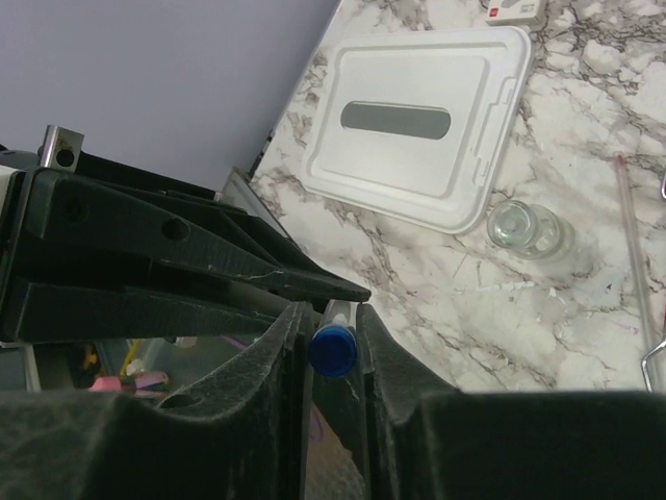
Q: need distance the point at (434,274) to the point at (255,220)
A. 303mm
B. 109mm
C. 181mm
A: A
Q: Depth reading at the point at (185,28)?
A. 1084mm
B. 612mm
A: B
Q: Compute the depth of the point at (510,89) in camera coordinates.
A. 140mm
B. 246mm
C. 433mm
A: C
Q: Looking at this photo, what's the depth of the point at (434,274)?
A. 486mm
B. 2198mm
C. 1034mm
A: A
